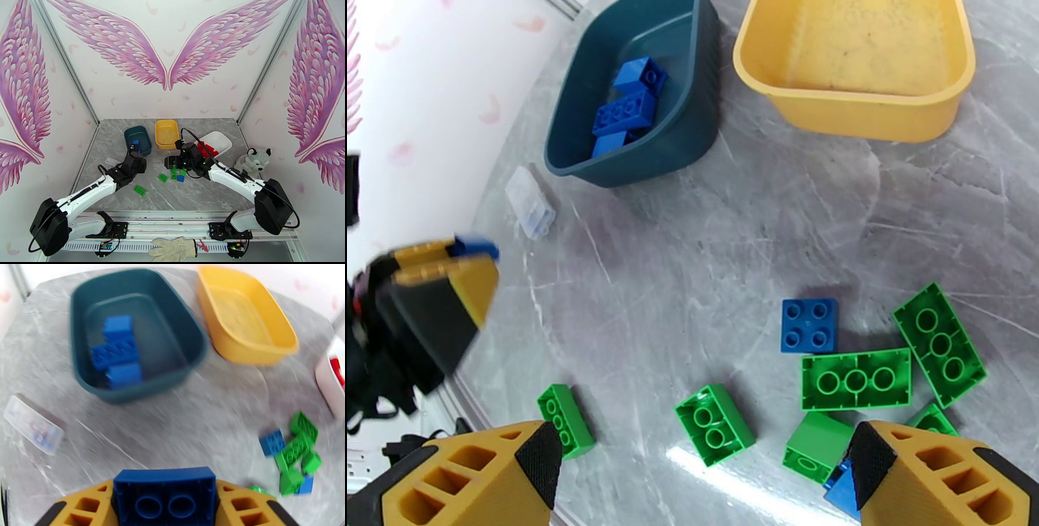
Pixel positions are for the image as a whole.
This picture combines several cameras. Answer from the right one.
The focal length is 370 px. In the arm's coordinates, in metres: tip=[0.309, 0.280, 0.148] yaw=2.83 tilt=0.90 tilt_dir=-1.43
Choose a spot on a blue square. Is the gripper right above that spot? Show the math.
Blue square: at (808, 324)
Going straight down, the gripper lands at: (808, 406)
Error right in the picture ≈ 0.002 m
Error up in the picture ≈ 0.047 m
Picture right, in the arm's axes = (cos(yaw), sin(yaw)) = (cos(2.83), sin(2.83)) = (-0.952, 0.307)
Picture up, in the arm's axes = (-sin(yaw), cos(yaw)) = (-0.307, -0.952)
Move = error right * picture right + error up * picture up = 0.002 * (-0.952, 0.307) + 0.047 * (-0.307, -0.952) = (-0.016, -0.044) m
Goal = tip + move = (0.309, 0.280) + (-0.016, -0.044) = (0.293, 0.236) m
Length of the move = sqrt((-0.016)^2 + (-0.044)^2) = 0.047 m
Lined up (within 0.02 m)? 0.047 >= 0.02, so no
